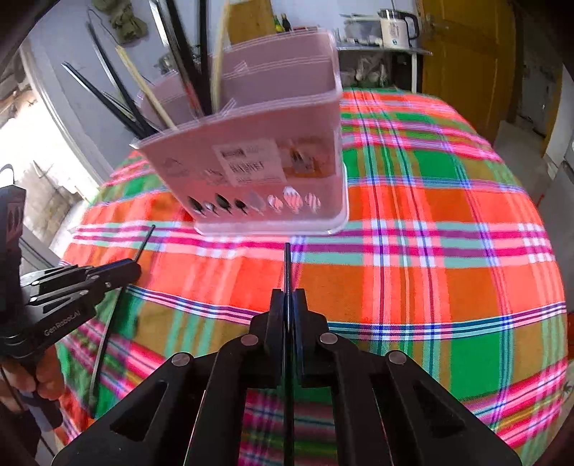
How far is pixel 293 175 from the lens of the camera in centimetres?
13.3

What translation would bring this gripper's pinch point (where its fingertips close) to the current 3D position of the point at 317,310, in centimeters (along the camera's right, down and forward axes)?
(2.0, 1.0, 1.0)

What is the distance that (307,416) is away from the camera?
0.101 meters

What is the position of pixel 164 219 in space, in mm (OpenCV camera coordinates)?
(-138, -24, 225)

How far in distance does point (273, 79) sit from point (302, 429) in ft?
0.718

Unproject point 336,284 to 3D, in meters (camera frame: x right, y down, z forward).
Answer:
(0.035, 0.030, 0.146)

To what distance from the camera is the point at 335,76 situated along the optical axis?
0.317ft

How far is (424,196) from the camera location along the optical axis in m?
0.166

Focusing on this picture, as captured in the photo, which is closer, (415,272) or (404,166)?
(415,272)

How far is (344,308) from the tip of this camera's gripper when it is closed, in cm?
3.8

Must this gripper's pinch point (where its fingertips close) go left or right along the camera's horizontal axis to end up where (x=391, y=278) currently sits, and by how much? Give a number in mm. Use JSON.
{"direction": "right", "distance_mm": 72}

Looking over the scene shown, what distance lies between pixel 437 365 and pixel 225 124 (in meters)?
0.187

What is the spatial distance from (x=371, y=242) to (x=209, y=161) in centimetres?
12.7

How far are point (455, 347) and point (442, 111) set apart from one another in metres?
0.365

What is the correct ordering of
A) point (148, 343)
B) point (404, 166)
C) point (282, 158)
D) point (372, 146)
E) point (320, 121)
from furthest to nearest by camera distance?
point (372, 146), point (404, 166), point (148, 343), point (282, 158), point (320, 121)

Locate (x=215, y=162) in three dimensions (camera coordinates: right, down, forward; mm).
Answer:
(-44, -50, 129)

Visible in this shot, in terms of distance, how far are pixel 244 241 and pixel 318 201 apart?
0.236 feet

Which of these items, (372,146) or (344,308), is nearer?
(344,308)

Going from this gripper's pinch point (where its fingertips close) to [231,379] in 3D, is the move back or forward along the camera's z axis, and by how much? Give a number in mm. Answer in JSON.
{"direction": "back", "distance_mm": 75}

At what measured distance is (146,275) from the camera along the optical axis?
0.188 meters

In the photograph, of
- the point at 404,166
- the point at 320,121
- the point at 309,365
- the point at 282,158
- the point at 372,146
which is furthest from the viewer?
the point at 372,146

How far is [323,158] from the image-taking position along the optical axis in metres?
0.118

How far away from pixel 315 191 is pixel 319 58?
0.089 meters

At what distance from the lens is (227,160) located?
12.6 cm

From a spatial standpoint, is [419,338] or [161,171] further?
[161,171]

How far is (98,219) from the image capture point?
281mm

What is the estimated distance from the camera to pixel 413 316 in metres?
0.119
